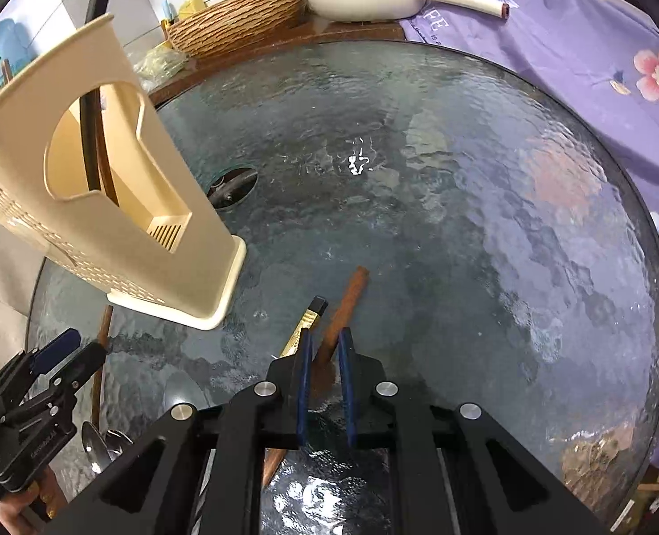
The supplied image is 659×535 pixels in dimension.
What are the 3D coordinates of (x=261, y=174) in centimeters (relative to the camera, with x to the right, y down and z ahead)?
(-5.3, -7.3, 20.5)

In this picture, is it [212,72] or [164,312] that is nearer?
[164,312]

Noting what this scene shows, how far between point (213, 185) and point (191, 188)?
0.111 m

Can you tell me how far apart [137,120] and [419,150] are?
18.3cm

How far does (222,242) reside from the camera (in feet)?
0.475

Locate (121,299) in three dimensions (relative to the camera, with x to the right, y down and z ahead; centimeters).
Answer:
(-16.1, 2.5, 16.8)

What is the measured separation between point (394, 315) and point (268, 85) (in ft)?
1.106

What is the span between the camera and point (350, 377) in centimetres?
8.5

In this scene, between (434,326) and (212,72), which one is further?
(212,72)

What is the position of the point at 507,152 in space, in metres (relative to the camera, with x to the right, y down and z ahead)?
(0.143, -0.092, 0.172)

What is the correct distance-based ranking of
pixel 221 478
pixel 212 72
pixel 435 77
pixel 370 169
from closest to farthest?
pixel 221 478, pixel 370 169, pixel 435 77, pixel 212 72

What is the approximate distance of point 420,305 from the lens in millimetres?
133

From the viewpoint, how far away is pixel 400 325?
13.0 cm

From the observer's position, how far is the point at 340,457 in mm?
104

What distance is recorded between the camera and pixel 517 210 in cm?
14.7

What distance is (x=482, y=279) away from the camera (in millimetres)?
131

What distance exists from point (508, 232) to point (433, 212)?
0.164 ft

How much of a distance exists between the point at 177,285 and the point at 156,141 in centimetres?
6.4

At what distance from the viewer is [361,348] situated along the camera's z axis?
12.9cm

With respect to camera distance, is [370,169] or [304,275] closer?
[304,275]

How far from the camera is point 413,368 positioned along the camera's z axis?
0.390 ft

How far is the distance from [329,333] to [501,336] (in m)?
0.088

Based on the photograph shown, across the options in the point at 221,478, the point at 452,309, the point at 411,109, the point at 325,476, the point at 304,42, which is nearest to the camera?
the point at 221,478
